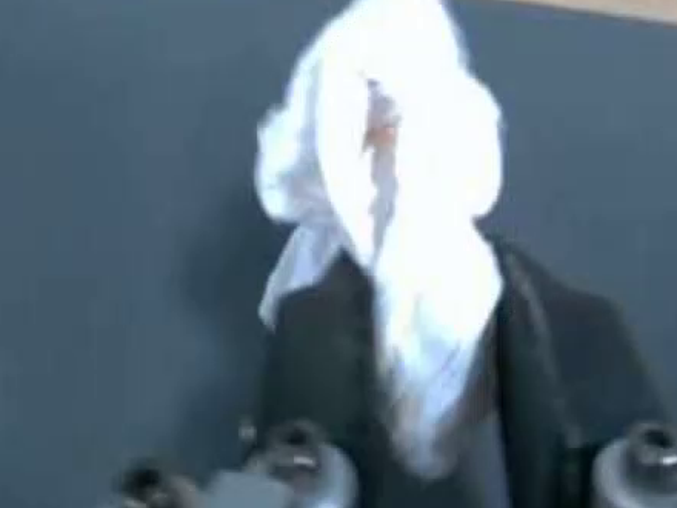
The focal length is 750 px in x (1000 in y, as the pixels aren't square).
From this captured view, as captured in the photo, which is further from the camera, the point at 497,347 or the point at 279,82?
the point at 279,82

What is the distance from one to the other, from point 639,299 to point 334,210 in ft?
0.265

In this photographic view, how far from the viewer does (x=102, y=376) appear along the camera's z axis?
13.2 centimetres

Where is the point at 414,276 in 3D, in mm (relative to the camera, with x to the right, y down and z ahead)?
(11, 2, 107)

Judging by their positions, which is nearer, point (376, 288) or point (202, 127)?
point (376, 288)

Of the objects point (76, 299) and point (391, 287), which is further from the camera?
point (76, 299)

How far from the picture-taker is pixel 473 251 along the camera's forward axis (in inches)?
4.34

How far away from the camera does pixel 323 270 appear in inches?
4.76

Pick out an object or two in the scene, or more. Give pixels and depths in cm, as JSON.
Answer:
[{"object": "small crumpled white tissue", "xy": [396, 173], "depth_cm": 11.2}]

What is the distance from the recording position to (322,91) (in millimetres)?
114

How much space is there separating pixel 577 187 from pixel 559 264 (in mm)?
20

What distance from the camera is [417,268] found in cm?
10.7

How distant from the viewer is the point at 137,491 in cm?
8.0

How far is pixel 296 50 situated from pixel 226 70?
0.018m

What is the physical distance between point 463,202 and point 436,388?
22mm

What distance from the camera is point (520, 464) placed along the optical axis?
9.8cm

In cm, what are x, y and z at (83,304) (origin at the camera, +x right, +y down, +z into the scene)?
(-4.5, 0.7, 13.6)

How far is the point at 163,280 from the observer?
14.2 centimetres
